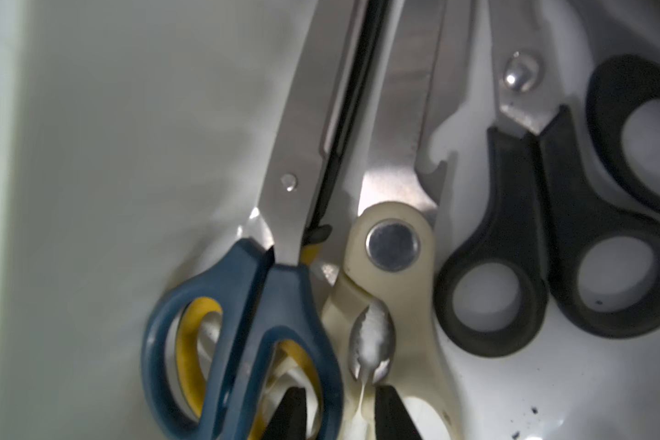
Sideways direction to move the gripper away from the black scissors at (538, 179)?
left
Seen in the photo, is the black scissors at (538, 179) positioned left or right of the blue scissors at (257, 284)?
right
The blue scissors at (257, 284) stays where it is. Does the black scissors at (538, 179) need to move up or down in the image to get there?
down
